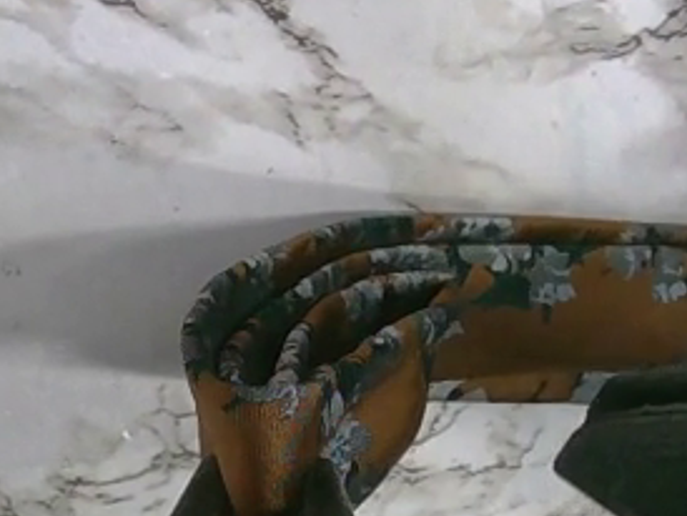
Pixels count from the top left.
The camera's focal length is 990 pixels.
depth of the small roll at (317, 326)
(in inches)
6.5
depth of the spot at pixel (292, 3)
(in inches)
7.5
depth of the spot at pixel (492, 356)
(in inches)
8.7
